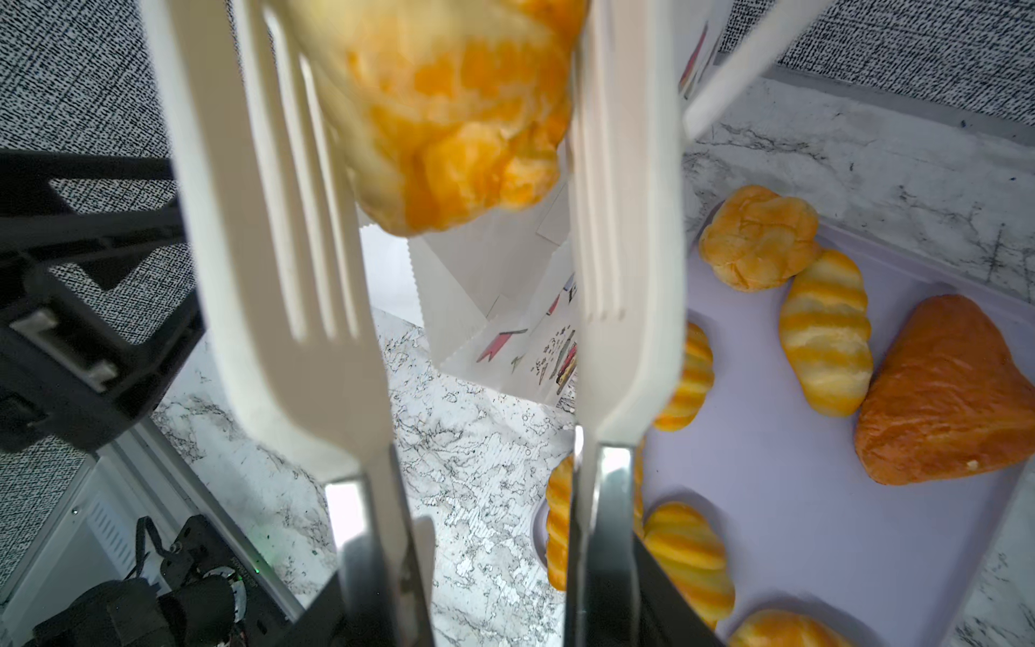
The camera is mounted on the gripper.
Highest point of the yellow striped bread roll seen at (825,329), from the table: 0.040 meters
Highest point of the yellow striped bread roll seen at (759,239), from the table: 0.051 meters
